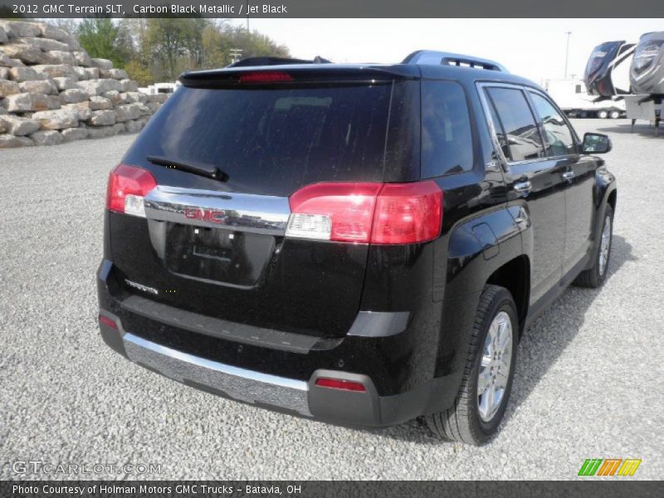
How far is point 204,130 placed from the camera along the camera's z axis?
8.64 ft

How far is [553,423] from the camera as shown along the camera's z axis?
306 cm

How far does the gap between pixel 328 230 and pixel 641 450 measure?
6.47ft

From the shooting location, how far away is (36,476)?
2602 mm

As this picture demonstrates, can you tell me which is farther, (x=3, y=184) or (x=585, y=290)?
(x=3, y=184)

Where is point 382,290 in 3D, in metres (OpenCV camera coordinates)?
(0.19, 0.15, 2.15)

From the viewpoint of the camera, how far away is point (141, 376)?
3.49 metres

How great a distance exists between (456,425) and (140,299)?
5.24 ft

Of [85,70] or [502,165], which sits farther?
[85,70]

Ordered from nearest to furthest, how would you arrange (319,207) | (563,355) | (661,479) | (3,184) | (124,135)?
(319,207) < (661,479) < (563,355) < (3,184) < (124,135)

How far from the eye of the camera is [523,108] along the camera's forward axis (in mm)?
3555

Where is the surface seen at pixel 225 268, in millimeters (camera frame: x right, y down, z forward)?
(-442, 81, 2383)

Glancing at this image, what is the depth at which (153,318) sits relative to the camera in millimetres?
2588

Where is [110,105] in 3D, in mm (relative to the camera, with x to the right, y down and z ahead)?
(-8455, -5472, 22000)

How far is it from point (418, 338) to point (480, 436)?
2.86ft

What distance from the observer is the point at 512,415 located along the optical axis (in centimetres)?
316

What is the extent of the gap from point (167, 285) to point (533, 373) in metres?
2.34

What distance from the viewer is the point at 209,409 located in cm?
316

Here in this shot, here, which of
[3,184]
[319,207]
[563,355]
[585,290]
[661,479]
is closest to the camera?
[319,207]

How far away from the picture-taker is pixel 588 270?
199 inches

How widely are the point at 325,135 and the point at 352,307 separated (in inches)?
27.6

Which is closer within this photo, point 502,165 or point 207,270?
point 207,270

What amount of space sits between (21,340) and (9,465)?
1.50m
